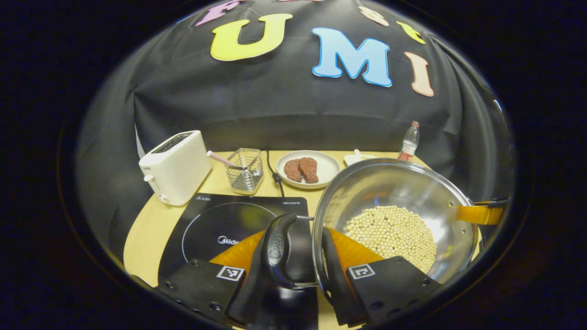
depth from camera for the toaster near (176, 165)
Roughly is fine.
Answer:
31 cm
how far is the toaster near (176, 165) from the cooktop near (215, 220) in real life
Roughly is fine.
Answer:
21 cm
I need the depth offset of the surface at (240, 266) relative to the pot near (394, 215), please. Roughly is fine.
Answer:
-13 cm
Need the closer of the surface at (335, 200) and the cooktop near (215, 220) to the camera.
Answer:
The surface at (335, 200)
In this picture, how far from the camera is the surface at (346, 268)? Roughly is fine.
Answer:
6 cm
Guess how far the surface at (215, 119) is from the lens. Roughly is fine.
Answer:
53 cm
